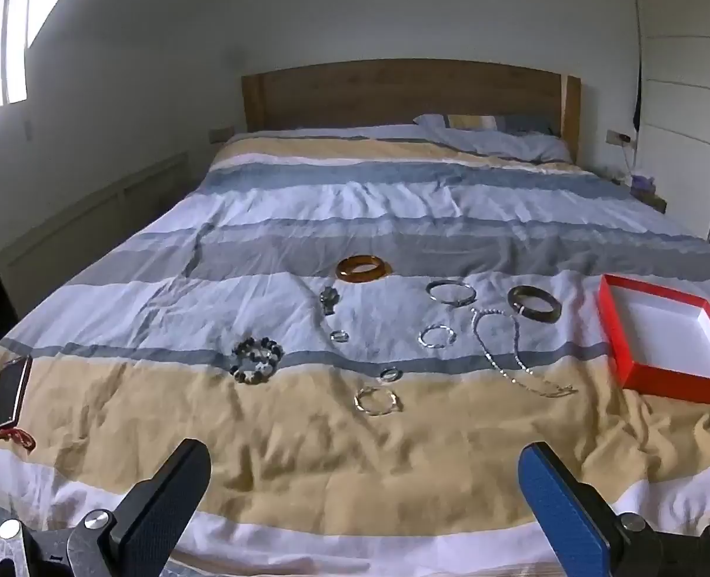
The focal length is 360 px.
Operator: camera to the spot at x=355, y=480 distance pls
Robot: 24.7cm
Operator: camera to the bed near x=297, y=466 distance pls
Robot: 26.4cm
Operator: Estimate how far from the lens the empty red box near x=668, y=342 is.
Robot: 35.6cm
Operator: Please compare the spot at x=626, y=250 and the spot at x=414, y=126 and say which is nearer to the camera.
Robot: the spot at x=626, y=250
Operator: distance camera the spot at x=443, y=118
Robot: 168.4cm
Operator: what is distance of the spot at x=592, y=90 to the camera
Robot: 155.7cm
Operator: what is distance between the spot at x=592, y=90 and the empty red box near x=668, y=342
Robot: 198.3cm
